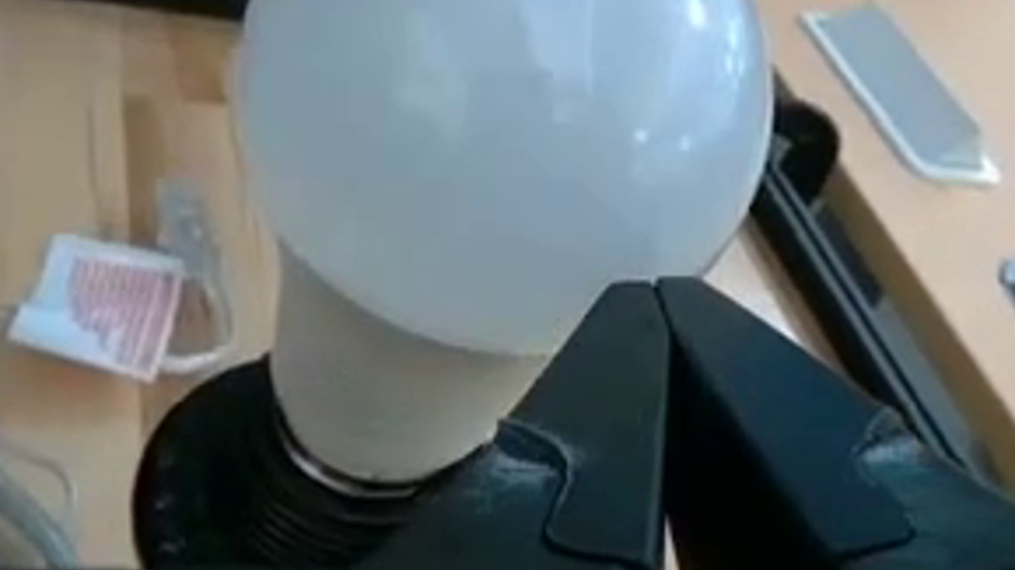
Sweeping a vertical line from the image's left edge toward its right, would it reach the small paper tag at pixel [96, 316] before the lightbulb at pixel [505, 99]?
yes
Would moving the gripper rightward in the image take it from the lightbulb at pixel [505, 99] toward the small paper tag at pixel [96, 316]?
no
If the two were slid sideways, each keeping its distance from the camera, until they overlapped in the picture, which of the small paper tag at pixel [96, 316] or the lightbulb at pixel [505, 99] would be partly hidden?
the small paper tag
